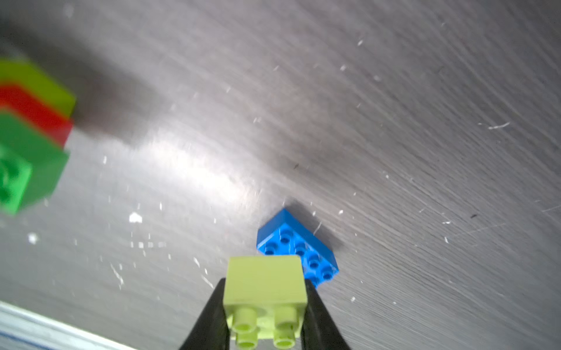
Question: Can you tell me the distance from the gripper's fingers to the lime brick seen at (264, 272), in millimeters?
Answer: 15 mm.

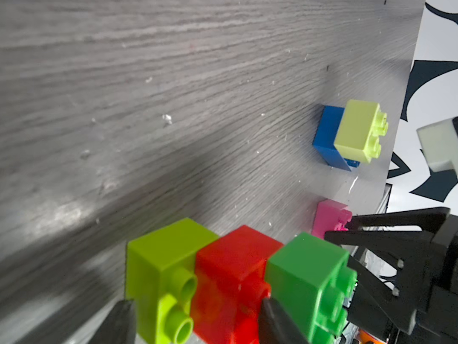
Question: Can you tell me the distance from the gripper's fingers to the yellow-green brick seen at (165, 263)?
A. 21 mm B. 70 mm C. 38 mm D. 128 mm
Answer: A

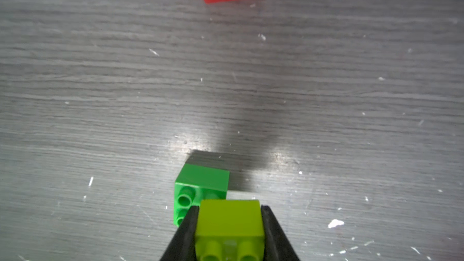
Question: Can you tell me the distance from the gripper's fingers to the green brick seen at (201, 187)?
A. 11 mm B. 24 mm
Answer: B

